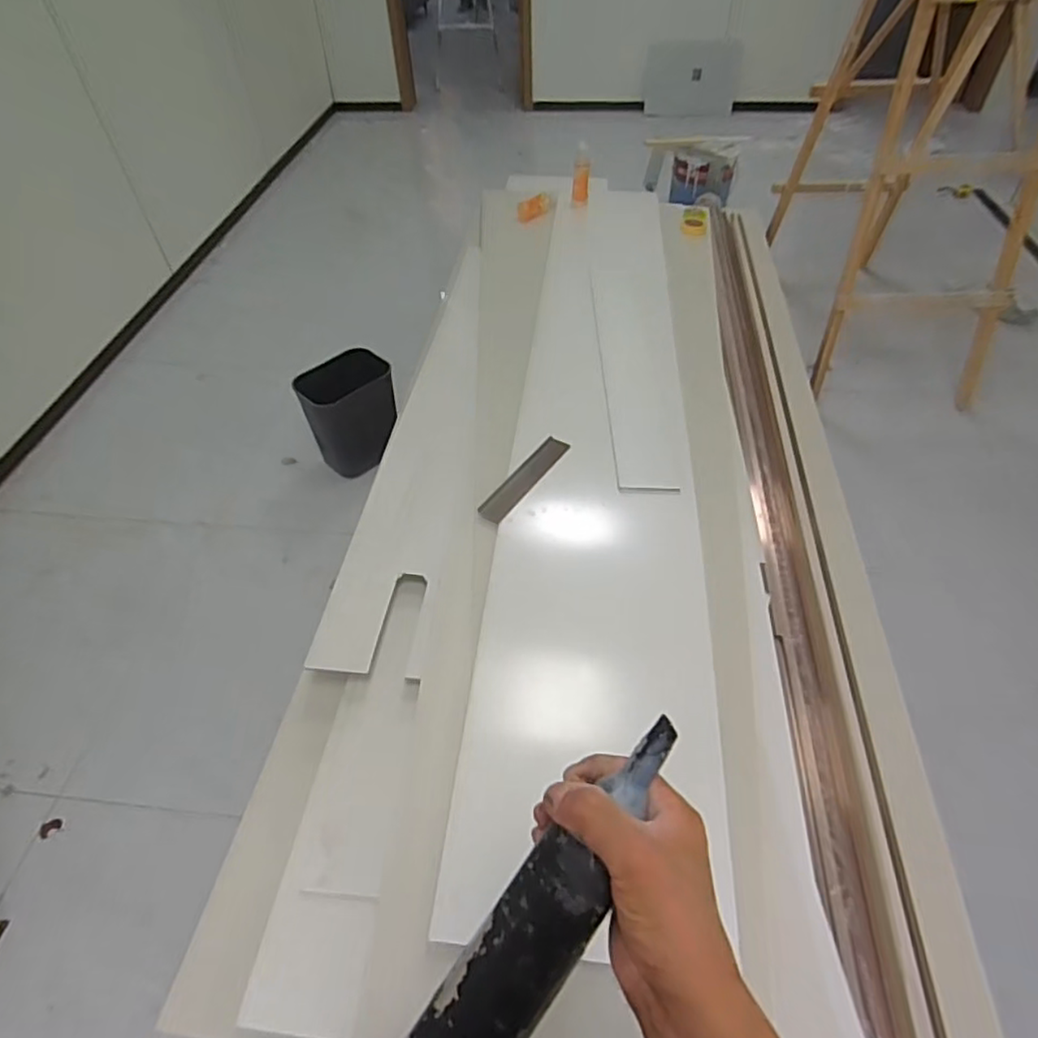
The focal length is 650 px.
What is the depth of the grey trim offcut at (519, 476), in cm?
148.0
